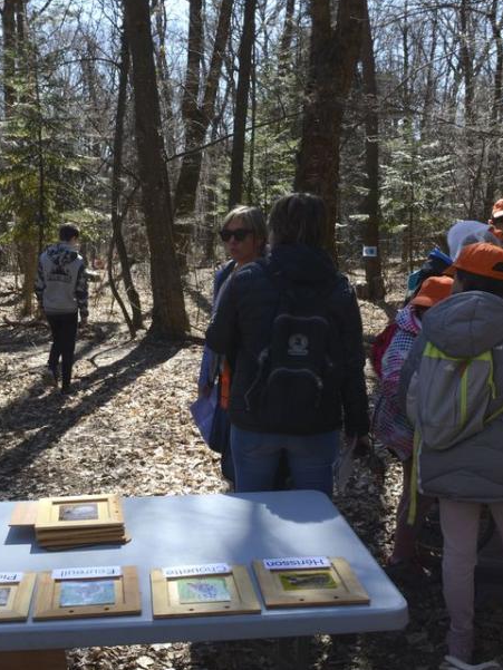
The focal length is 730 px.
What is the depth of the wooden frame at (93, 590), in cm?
210.4
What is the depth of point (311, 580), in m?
2.168
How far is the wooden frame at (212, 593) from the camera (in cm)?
212.3
